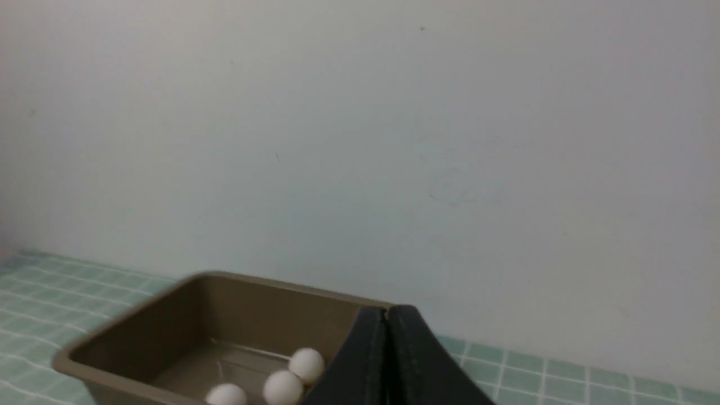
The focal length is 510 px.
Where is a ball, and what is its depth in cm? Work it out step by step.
Position in the image: (283, 384)
Endpoints: (264, 387), (302, 387)
Apparent size = 302 - 264 = 38 px
Actual size ≈ 4.1 cm
Depth = focal length * actual size / apparent size = 510 * 4.1 / 38 = 55.0 cm
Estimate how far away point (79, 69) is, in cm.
77.8
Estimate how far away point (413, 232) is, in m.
0.656
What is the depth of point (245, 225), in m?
0.759
